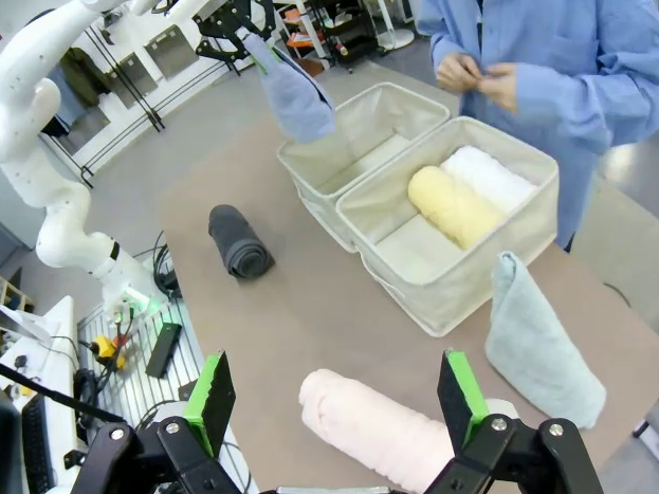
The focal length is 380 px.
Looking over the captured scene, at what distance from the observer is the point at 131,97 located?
145.14 inches

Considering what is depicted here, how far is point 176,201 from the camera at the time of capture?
103.5cm

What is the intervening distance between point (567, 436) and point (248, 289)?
689 mm

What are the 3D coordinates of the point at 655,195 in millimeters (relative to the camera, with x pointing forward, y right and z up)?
(1374, 1584, 265)

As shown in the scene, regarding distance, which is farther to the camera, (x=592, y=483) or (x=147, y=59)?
(x=147, y=59)

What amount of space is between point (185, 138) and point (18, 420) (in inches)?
119.00

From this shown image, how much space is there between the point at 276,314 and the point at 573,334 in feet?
1.60

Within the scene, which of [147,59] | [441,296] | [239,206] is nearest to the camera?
[441,296]

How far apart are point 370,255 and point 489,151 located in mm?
280

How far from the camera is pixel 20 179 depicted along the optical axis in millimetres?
644

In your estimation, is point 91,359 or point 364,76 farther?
point 364,76

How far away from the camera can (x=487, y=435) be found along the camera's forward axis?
85mm

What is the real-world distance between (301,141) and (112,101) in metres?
4.08

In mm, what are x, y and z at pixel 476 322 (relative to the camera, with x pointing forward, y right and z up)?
(530, 216, -109)

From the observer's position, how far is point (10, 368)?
49.0 centimetres

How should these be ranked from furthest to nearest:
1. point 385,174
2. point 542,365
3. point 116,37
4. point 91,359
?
1. point 116,37
2. point 91,359
3. point 385,174
4. point 542,365

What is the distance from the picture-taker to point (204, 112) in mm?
3579

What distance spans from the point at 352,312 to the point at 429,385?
7.02 inches

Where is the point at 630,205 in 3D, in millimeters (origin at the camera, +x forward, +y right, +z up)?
(1399, 1409, 204)

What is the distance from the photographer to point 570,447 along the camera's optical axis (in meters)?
0.07

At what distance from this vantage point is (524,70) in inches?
18.15

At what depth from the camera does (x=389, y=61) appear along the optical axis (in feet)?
9.49

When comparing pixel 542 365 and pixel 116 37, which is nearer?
pixel 542 365
